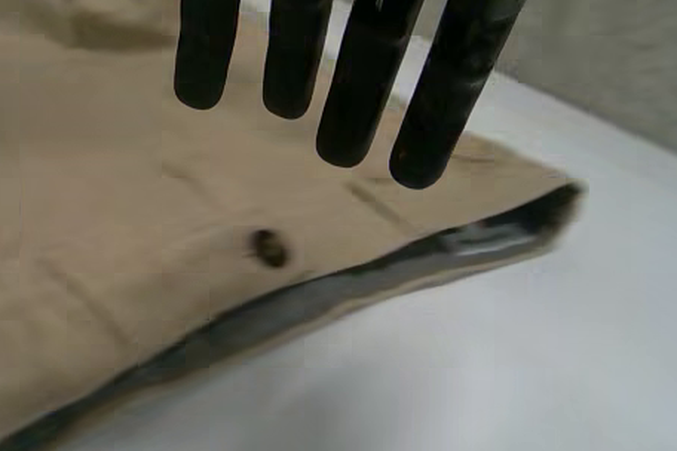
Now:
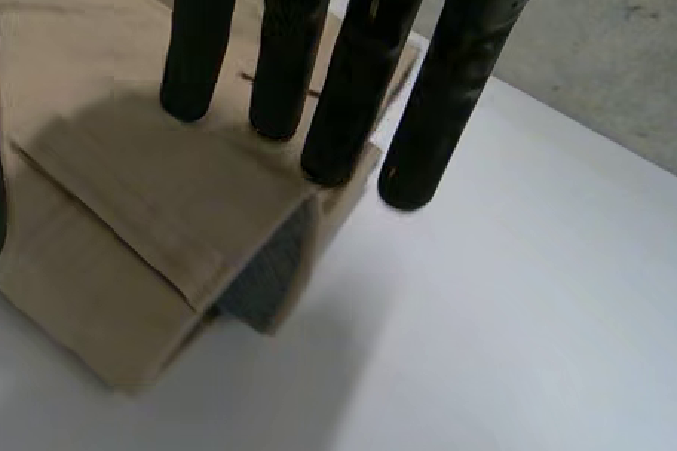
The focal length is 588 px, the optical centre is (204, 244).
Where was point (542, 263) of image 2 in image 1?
out of view
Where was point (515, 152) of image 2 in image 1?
out of view
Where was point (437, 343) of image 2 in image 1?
out of view
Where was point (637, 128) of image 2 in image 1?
out of view
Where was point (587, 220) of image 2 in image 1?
out of view
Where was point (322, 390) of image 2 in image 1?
out of view
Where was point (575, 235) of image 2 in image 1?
out of view
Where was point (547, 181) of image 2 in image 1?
out of view
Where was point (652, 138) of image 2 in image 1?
out of view
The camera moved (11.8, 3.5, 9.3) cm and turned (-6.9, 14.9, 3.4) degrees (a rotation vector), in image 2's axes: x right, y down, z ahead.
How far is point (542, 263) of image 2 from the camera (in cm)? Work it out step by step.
Same point in image 1: out of view, so can't triangulate
Depth by eye: about 28.4 cm
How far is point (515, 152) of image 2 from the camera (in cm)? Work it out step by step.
Same point in image 1: out of view, so can't triangulate
Depth by eye: about 40.9 cm
